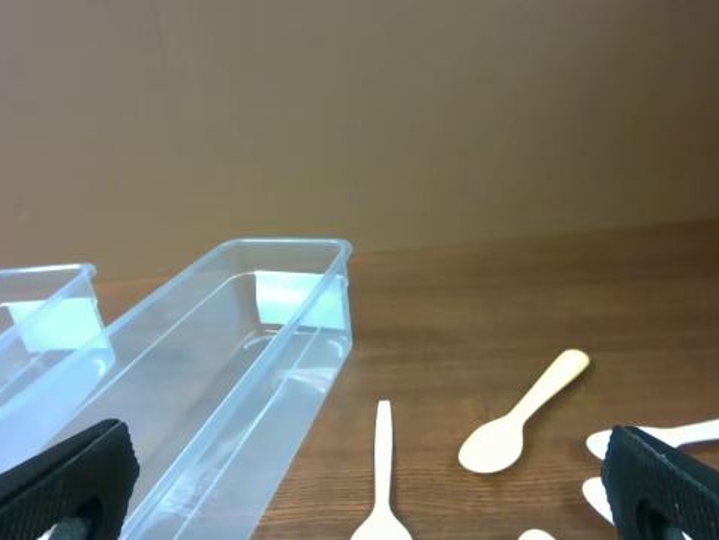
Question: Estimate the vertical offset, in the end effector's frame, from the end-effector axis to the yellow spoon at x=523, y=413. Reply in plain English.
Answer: For the arm to point straight at the yellow spoon at x=523, y=413, its up/down shift in the gripper frame is 6.2 inches down.

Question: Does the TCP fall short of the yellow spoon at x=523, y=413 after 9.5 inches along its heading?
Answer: No.

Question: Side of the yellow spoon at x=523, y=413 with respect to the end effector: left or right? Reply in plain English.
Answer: For alignment with the yellow spoon at x=523, y=413, the direction of travel is right.

